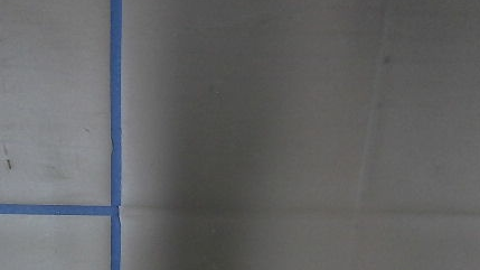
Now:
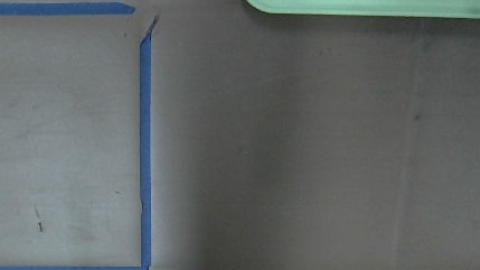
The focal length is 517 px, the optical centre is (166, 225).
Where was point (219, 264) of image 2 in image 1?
[188, 205]
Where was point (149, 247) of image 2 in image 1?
[119, 186]
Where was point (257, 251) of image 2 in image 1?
[226, 192]
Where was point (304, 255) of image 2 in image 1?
[272, 197]
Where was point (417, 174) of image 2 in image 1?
[384, 118]
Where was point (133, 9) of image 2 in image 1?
out of view
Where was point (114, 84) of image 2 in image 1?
[85, 17]
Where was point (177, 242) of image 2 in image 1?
[147, 182]
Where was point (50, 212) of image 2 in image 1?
[19, 149]
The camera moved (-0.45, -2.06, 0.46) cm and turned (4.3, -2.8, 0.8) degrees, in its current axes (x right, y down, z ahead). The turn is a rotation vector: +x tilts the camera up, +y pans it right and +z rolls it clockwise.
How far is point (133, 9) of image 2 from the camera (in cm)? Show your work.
In image 1: out of view, so can't triangulate
Depth by eye: about 45.2 cm
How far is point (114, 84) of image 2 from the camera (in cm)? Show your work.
In image 1: (85, 17)
Lens distortion: small
Without the rotation = (85, 17) rotated by (-4.3, 2.8, -0.8) degrees = (110, 63)
Shift in y = 63 - 84 = -21 px
Pixels from centre = 63 - 225 = -162 px
Depth = (focal length * move down - pixels from centre * move ahead) / shift = (517 * (-2.06) - (-162) * 0.46) / (-21) = (-1065.02 - (-74.52)) / (-21) = -990.5 / (-21) = 47.2 cm
